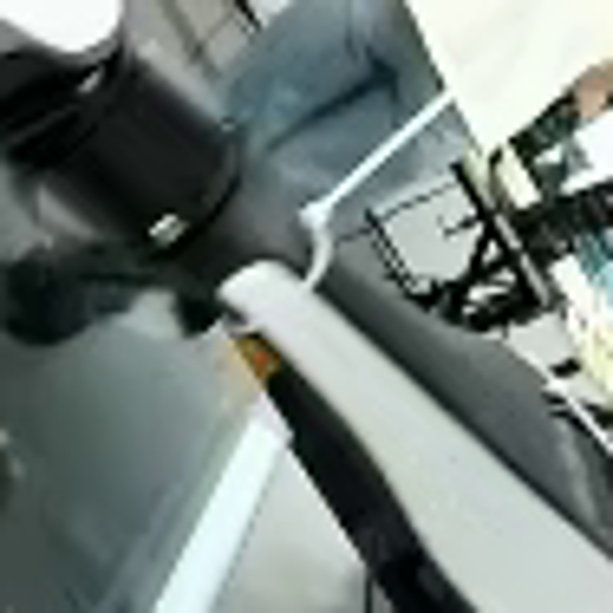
the spot at pixel (81, 342)-the spot at pixel (342, 570) closer to camera = the spot at pixel (81, 342)
the spot at pixel (133, 498)-the spot at pixel (231, 401) closer to camera = the spot at pixel (133, 498)
the spot at pixel (74, 414)-the spot at pixel (505, 251) closer to camera = the spot at pixel (74, 414)
estimated depth of the spot at pixel (120, 388) = 1037mm
